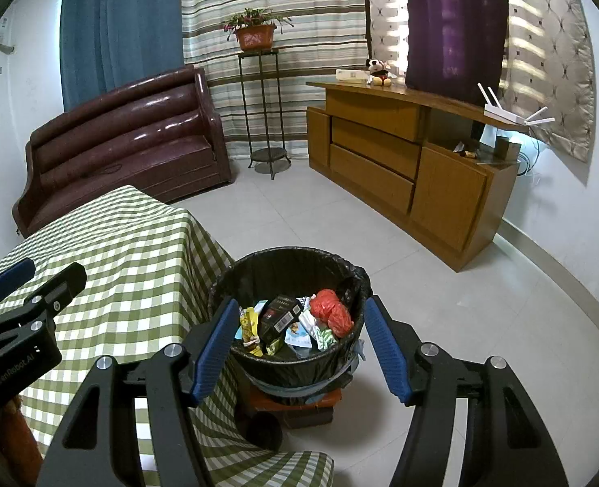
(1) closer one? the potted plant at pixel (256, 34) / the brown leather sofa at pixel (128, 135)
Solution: The potted plant
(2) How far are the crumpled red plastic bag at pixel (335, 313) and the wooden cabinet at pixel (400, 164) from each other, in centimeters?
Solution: 95.6 cm
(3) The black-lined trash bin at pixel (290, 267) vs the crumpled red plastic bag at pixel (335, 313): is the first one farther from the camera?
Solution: Yep
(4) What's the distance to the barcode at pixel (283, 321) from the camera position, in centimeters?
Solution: 37.7 cm
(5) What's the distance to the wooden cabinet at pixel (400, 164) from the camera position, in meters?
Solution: 1.048 m
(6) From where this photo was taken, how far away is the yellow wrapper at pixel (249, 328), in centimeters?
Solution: 35.3 cm
